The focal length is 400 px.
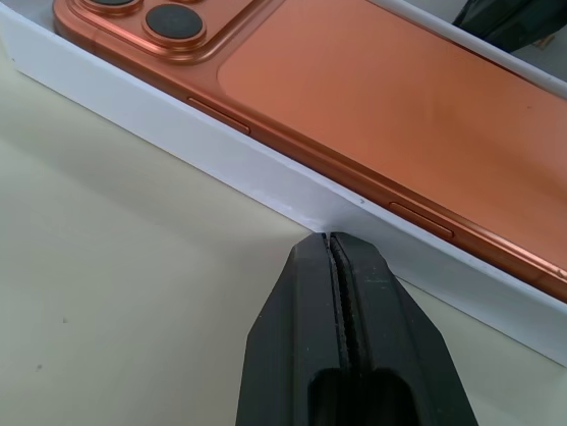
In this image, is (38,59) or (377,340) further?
(38,59)

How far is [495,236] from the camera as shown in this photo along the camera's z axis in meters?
0.088

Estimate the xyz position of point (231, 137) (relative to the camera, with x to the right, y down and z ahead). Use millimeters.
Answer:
(-12, -17, 91)

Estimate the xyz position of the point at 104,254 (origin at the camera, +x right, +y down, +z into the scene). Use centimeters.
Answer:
(-4.1, 0.9, 9.1)

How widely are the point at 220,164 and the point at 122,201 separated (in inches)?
0.99

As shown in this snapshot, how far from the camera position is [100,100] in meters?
0.102

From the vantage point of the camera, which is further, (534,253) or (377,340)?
(534,253)

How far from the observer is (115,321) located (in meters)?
0.082

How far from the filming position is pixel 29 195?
94 millimetres

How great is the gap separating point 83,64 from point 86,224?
3.8cm

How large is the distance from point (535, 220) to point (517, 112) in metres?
0.043

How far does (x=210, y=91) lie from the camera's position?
0.307ft

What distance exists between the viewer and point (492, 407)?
90 millimetres

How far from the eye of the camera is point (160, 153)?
10.6cm

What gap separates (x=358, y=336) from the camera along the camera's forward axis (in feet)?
0.198

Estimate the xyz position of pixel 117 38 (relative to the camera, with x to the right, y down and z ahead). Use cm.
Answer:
(-4.0, -4.2, 9.6)

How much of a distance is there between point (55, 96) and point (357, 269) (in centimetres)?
9.3

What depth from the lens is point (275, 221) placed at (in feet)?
0.337

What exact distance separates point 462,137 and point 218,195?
6.7 cm

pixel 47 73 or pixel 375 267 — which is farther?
pixel 47 73
